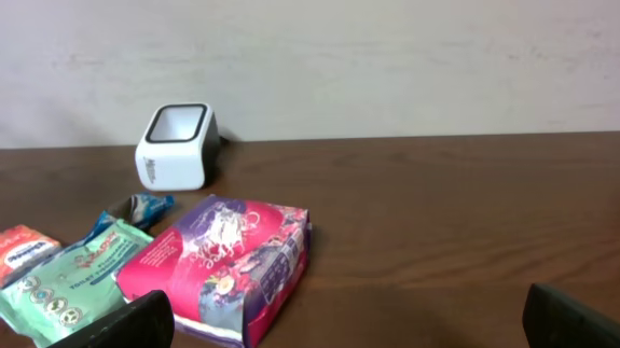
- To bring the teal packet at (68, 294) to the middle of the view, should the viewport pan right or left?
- left
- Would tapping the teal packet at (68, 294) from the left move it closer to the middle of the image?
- yes
